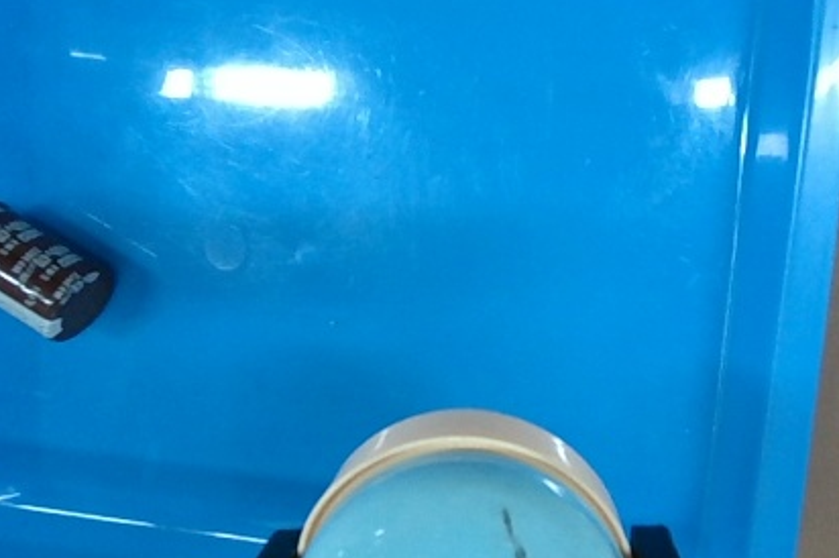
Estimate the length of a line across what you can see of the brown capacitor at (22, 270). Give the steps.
Physical span ≈ 2.9 cm
Edges: (0, 306), (47, 232)
Span in the image = √((47 − 0)² + (306 − 232)²) = 88 px
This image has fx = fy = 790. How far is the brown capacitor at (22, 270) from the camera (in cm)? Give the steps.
Depth = focal length × physical span ÷ span in the image = 790 × 2.9 ÷ 88 = 26.0 cm
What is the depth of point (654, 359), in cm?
25.8
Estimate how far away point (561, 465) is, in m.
0.137
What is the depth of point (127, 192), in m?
0.278
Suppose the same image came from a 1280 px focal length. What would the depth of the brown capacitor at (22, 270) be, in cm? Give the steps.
Depth = focal length × physical span ÷ span in the image = 1280 × 2.9 ÷ 88 = 42.2 cm
